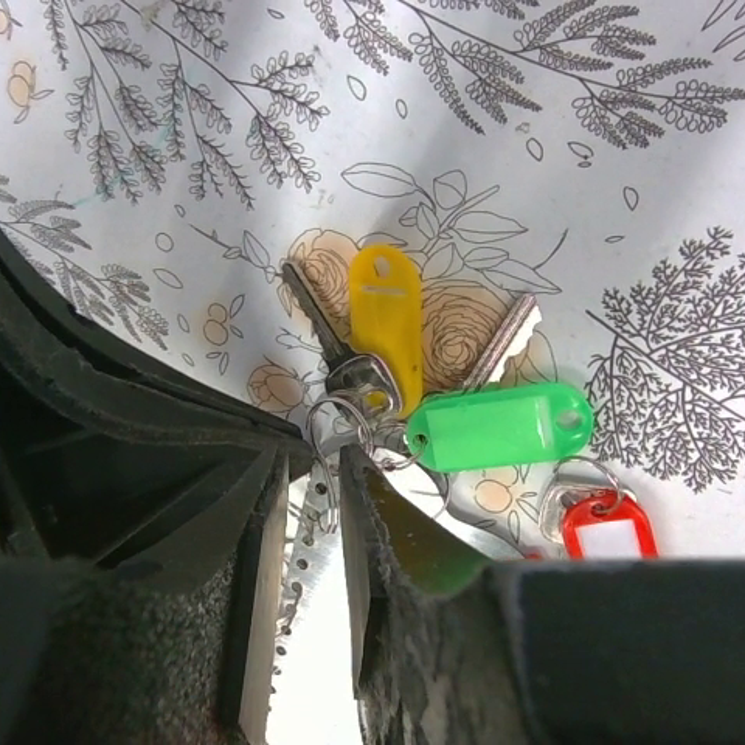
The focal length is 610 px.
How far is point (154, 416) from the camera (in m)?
0.132
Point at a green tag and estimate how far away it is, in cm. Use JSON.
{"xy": [461, 430], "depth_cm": 16.5}
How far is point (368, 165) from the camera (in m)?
0.160
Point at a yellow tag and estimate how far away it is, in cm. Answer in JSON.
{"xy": [385, 283], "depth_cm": 15.9}
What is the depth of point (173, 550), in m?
0.082
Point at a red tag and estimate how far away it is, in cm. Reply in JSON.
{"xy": [596, 534], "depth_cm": 16.2}
